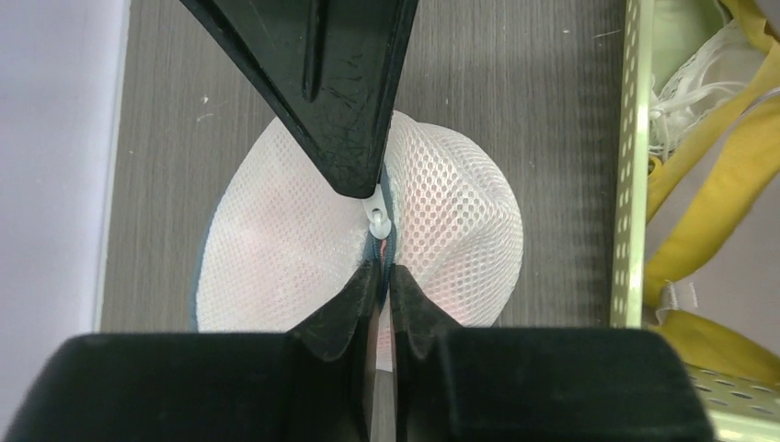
Query: Where does the yellow cloth at pixel [713, 347] sit, left or right, with respect to the gripper? Answer in a sentence.
Result: The yellow cloth at pixel [713, 347] lies to the gripper's right.
Query: Give me the depth of the yellow cloth at pixel [713, 347]. Answer in inches. Answer in a sentence.
Result: Seen from the camera, the yellow cloth at pixel [713, 347] lies at a depth of 8.0 in.
